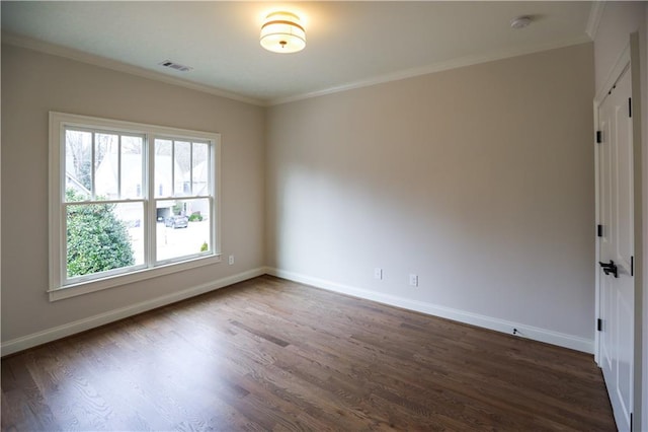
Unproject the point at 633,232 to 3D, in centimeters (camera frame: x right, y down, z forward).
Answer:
(151, 8, 158)

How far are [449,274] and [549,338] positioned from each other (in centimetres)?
104

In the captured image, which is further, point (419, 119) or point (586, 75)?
point (419, 119)

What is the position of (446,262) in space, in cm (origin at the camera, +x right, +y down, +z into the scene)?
(135, 51, 359)

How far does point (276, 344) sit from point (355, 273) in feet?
5.33

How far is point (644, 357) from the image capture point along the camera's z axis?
146 cm

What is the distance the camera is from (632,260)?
5.30 feet

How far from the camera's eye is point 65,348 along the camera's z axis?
2.95 metres

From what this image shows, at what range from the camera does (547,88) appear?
294cm

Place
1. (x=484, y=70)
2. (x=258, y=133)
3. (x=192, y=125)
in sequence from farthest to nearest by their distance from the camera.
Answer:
(x=258, y=133) > (x=192, y=125) > (x=484, y=70)

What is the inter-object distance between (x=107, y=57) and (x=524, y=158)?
14.0 feet

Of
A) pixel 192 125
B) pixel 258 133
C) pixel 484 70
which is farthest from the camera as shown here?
pixel 258 133

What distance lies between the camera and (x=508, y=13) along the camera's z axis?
2459 millimetres

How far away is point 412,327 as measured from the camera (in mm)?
3418

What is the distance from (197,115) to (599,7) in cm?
413

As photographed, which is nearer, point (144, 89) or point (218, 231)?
point (144, 89)

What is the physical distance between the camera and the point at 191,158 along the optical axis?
14.3 ft

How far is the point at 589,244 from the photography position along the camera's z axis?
9.20ft

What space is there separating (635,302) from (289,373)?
220cm

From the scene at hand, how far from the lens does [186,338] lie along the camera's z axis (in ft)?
10.3

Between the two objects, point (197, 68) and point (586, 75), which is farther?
point (197, 68)

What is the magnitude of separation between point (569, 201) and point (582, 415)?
1.70m

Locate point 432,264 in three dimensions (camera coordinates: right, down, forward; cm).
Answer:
(124, 55, 368)
